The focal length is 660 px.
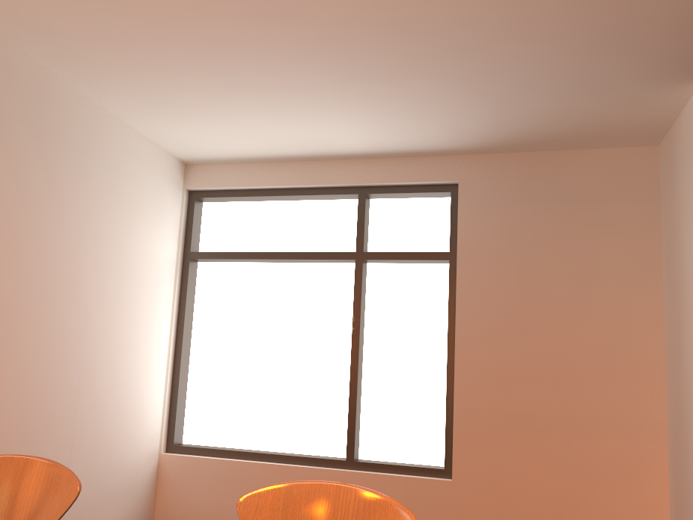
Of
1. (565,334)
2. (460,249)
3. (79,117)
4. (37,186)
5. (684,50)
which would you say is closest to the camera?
(684,50)

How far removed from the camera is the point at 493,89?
3.95m

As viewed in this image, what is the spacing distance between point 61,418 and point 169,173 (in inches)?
85.2

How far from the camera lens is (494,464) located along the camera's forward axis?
4.66 metres

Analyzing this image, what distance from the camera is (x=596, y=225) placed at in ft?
15.6

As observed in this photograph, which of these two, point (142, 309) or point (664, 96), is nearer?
point (664, 96)

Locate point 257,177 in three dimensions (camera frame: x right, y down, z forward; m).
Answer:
(-0.74, -0.69, 5.51)

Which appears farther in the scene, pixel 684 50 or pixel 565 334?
pixel 565 334

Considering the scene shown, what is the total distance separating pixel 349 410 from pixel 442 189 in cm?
185

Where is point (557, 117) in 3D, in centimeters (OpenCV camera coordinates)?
(136, -92, 432)

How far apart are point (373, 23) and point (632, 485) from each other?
3.38 m

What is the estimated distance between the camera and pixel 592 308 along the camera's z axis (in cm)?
467

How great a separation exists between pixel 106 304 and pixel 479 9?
10.1ft

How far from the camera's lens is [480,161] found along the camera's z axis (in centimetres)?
507

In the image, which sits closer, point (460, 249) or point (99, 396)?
point (99, 396)

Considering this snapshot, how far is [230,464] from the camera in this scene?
202 inches

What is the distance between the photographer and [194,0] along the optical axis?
10.3 feet

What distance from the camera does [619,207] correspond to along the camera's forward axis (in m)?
4.74

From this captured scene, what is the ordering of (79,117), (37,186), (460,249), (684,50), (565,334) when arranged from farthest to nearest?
(460,249) > (565,334) > (79,117) > (37,186) > (684,50)

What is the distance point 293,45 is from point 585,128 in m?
2.13

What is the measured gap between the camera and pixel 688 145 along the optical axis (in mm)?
3993

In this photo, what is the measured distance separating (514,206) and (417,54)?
5.81 ft

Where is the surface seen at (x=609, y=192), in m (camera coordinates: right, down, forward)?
(1.87, -0.48, 4.77)
